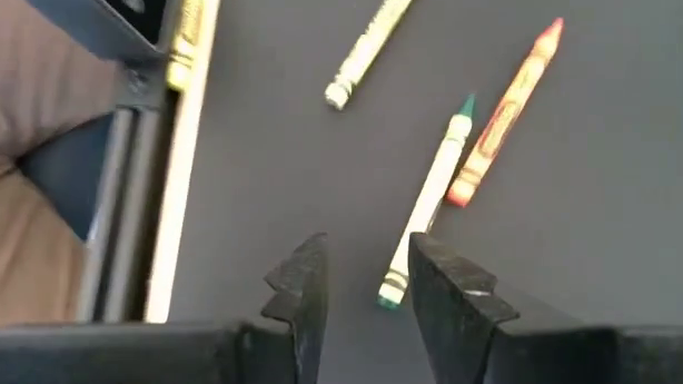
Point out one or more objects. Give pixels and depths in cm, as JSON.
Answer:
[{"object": "pale green-tipped crayon", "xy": [429, 199], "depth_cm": 14.1}]

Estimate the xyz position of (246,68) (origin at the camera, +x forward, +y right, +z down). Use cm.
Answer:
(16.8, -4.5, -5.8)

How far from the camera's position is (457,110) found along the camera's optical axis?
0.514ft

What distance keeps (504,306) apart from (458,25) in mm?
142

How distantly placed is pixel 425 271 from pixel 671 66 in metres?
0.15

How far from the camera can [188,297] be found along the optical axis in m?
0.15

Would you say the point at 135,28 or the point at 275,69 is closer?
the point at 135,28

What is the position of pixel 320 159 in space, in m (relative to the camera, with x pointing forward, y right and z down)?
(0.157, -0.009, -0.014)

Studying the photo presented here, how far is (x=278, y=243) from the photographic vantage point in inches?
5.94

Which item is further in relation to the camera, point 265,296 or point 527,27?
point 527,27

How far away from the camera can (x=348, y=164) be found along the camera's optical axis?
0.15 metres

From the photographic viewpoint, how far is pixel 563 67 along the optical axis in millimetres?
157

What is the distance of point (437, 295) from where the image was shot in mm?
81

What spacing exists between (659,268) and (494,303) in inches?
4.73

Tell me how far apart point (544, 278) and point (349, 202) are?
82 mm

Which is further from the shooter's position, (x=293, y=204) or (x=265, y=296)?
(x=293, y=204)

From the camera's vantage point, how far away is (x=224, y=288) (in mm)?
149

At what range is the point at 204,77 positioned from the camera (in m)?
0.17
